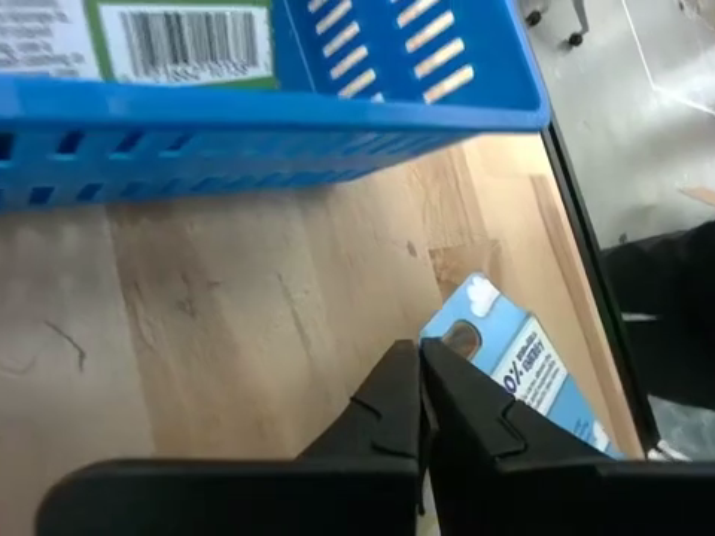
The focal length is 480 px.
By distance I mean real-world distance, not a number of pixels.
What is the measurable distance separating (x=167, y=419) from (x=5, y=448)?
25 millimetres

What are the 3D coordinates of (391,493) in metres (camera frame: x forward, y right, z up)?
(0.035, 0.002, -0.017)

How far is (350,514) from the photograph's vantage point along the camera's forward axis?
0.036m

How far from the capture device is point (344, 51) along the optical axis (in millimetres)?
131

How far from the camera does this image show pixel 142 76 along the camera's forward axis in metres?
0.081

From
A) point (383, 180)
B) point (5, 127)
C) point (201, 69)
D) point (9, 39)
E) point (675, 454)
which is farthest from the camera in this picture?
point (675, 454)

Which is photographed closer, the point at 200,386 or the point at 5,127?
the point at 5,127

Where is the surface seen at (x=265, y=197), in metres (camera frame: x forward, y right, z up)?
(0.121, -0.023, 0.018)

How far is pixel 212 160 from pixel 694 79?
13.561ft

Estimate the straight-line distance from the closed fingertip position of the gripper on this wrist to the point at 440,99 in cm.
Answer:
6.1

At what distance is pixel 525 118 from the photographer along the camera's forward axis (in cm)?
9.3

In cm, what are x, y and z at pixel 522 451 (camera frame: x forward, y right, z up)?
(5.9, 2.1, -2.3)

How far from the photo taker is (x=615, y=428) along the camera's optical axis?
19.0 cm

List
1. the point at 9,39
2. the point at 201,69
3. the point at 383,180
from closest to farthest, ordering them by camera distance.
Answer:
the point at 9,39, the point at 201,69, the point at 383,180

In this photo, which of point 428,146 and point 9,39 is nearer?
point 9,39

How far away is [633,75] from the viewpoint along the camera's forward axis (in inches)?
102.57

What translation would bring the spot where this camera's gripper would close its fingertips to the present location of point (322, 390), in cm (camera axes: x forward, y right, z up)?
(0.8, -2.3, -1.0)

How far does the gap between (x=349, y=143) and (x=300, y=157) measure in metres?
0.010

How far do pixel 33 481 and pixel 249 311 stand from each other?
4.9 cm

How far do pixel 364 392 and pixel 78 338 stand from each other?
0.054m

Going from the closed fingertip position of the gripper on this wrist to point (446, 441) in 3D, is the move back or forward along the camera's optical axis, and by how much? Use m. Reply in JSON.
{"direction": "back", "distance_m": 0.030}

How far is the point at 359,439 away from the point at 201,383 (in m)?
0.050

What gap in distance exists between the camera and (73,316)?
9.0cm

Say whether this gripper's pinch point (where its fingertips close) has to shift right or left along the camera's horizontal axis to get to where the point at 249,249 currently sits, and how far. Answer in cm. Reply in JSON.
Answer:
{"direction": "left", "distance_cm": 4.0}

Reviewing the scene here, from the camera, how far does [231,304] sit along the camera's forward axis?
0.109 meters

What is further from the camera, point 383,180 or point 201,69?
point 383,180

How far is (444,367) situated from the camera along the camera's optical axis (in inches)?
3.50
